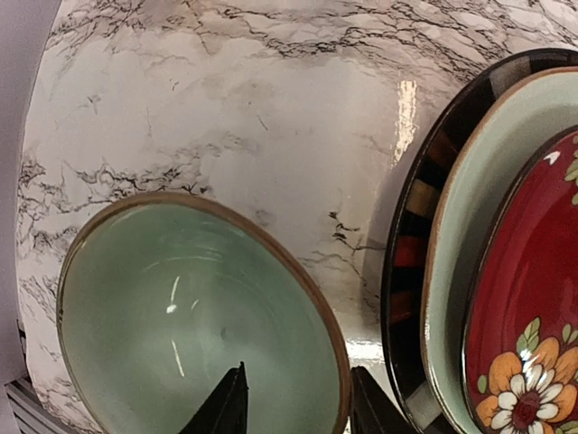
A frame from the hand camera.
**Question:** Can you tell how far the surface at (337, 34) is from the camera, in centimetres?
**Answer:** 13.3

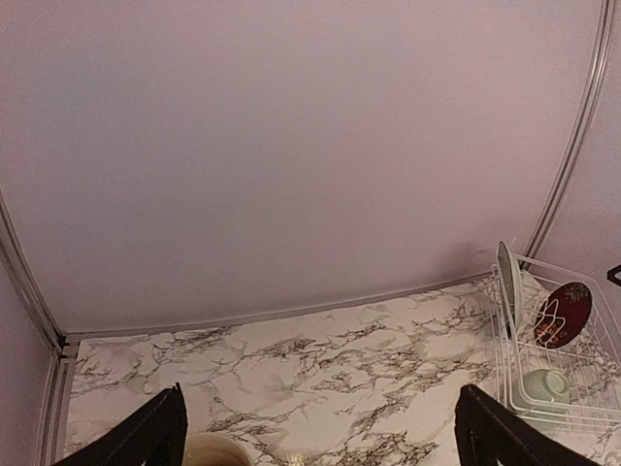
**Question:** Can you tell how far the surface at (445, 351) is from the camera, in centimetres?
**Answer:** 56.2

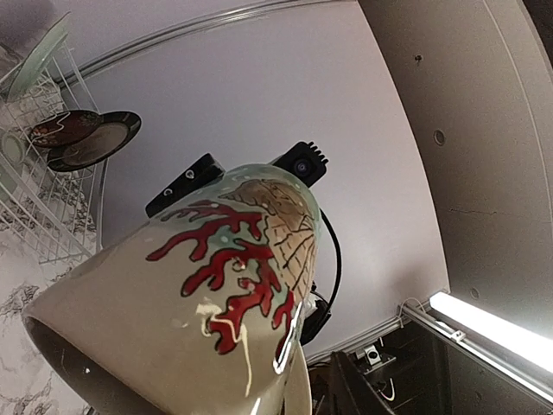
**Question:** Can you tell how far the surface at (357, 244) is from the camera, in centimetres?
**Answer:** 80.7

